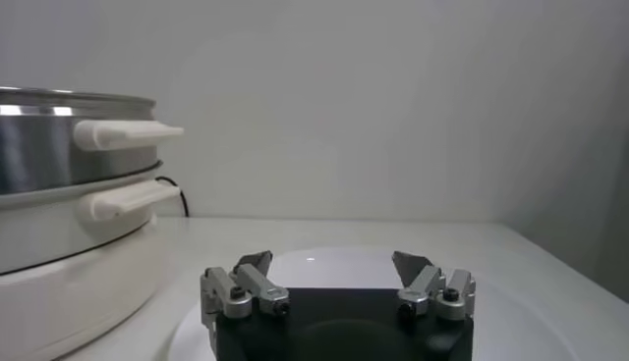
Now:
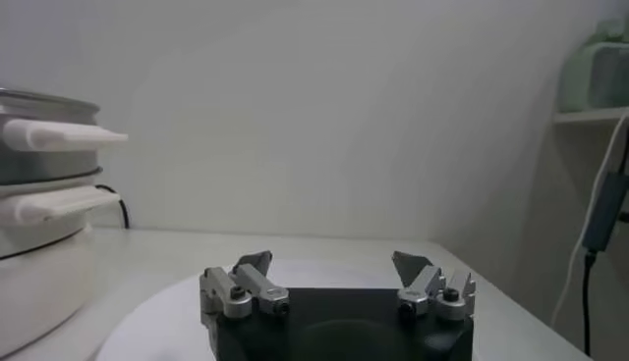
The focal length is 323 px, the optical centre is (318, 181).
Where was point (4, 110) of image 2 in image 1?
[72, 112]
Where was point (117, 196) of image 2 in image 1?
[177, 189]
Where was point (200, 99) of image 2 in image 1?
[248, 86]
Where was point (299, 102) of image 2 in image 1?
[348, 81]
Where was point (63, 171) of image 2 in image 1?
[128, 167]
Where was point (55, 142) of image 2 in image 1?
[118, 140]
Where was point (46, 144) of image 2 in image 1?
[111, 143]
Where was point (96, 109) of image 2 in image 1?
[153, 104]
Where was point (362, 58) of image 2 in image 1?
[414, 27]
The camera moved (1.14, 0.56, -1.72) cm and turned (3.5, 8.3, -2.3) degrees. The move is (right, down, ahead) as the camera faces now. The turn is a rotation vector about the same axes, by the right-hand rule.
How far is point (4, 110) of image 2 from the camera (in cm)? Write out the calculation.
Match in image 1: (72, 112)
Lens distortion: small
With the camera's turn undone = (72, 112) rotated by (-3.5, -8.3, 2.3) degrees = (-4, 113)
Disparity in x = -4 - 4 = -8 px, too small to triangulate
Estimated depth ≈ 23.8 cm
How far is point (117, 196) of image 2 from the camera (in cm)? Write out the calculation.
Match in image 1: (177, 189)
Lens distortion: small
With the camera's turn undone = (177, 189) rotated by (-3.5, -8.3, 2.3) degrees = (116, 203)
Disparity in y = 203 - 196 = 7 px, too small to triangulate
Estimated depth ≈ 31.7 cm
